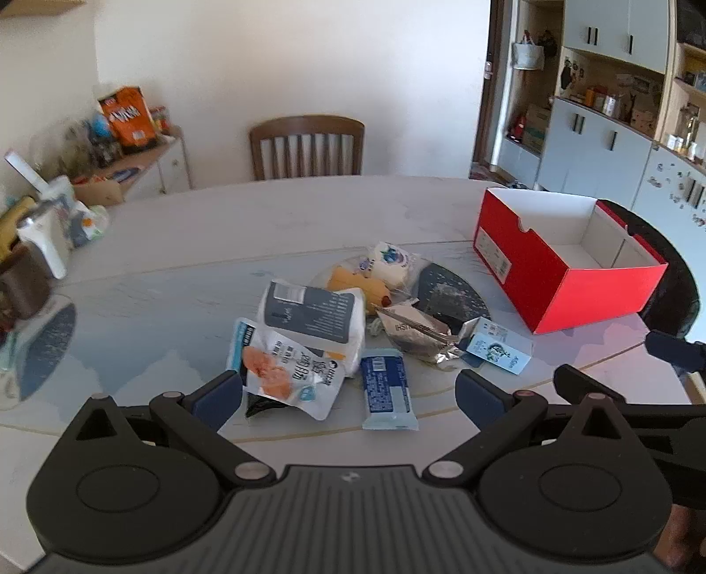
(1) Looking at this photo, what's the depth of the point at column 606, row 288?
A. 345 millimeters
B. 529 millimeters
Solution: A
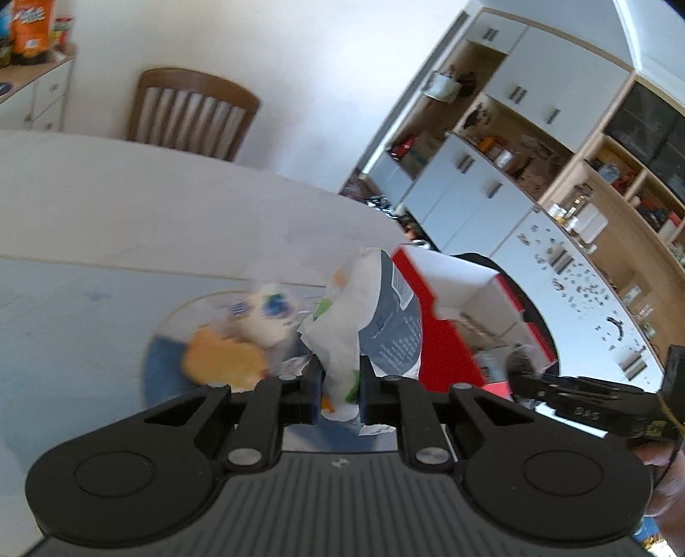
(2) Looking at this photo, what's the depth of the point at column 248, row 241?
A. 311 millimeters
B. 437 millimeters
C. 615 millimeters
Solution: B
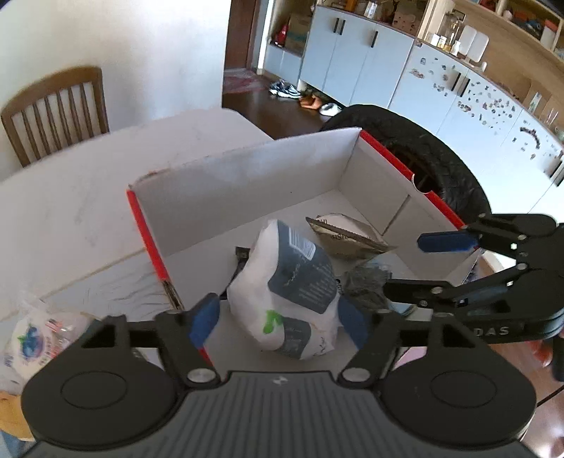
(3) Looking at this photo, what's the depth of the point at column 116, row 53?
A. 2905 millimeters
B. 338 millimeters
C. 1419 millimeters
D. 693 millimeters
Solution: D
